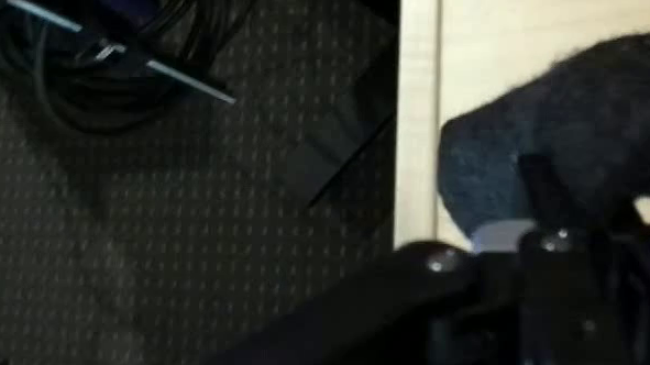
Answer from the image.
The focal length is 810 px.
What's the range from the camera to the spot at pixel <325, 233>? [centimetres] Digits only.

117.3

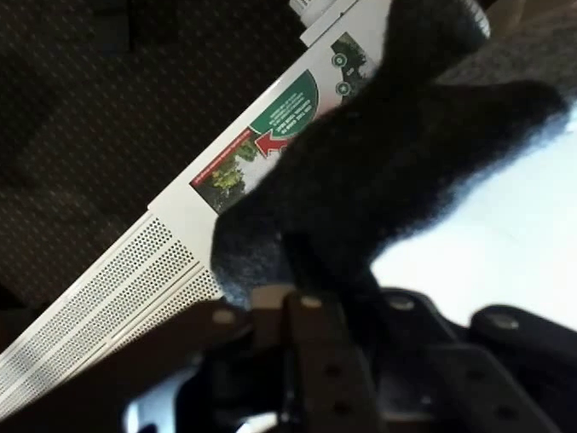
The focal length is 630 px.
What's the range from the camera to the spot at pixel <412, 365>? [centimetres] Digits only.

11.4

